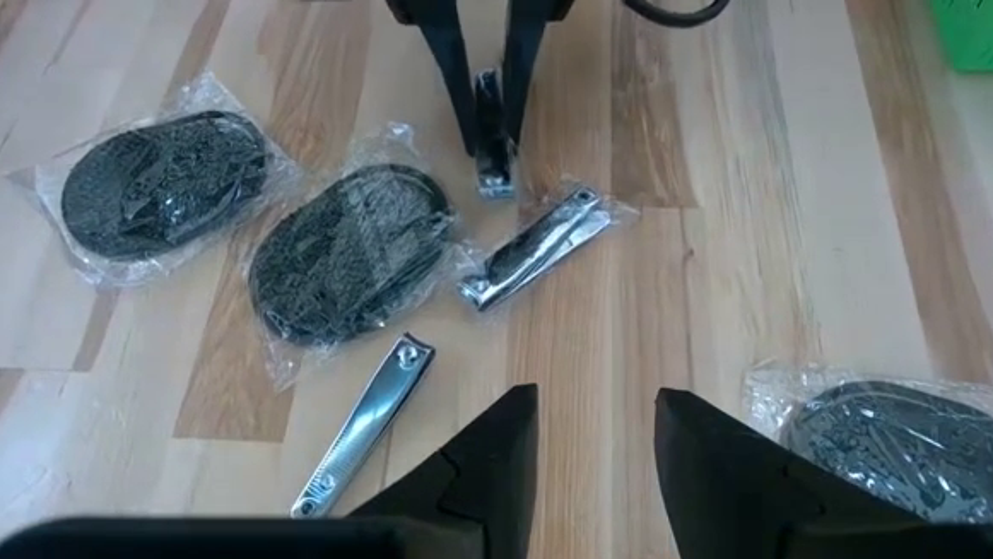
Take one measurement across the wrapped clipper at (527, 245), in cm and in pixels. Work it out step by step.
Actual size ≈ 8.1 cm
Opposite edges: (458, 288), (605, 197)
Size in the image = √((605 - 458)² + (288 - 197)²) = 173 px
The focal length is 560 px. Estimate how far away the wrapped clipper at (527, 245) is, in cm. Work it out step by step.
Depth = focal length × actual size / size in the image = 560 × 8.1 / 173 = 26.2 cm
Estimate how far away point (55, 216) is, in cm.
26.7
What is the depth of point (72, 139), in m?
0.285
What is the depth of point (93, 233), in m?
0.255
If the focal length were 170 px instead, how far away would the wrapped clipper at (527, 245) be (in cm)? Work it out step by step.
Depth = focal length × actual size / size in the image = 170 × 8.1 / 173 = 8.0 cm
